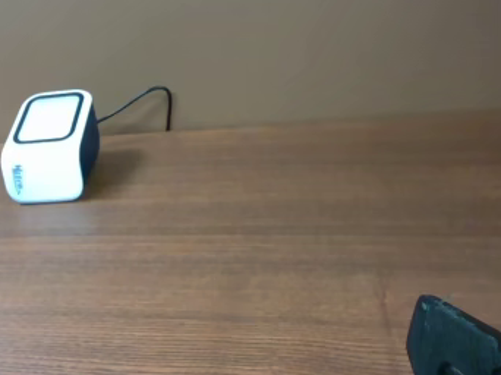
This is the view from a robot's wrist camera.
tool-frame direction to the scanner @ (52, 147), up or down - down
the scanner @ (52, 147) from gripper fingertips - 0.429 metres
